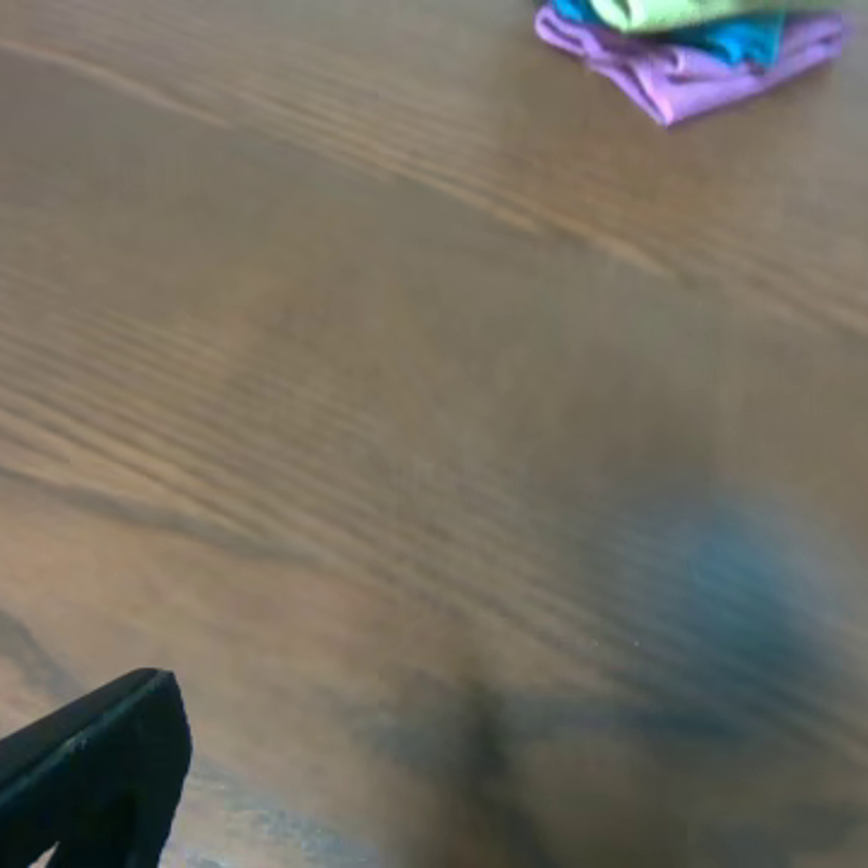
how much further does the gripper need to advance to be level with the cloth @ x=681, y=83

37.5 centimeters

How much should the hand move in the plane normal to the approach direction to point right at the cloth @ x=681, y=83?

7.4 centimeters to the right, then 5.8 centimeters up

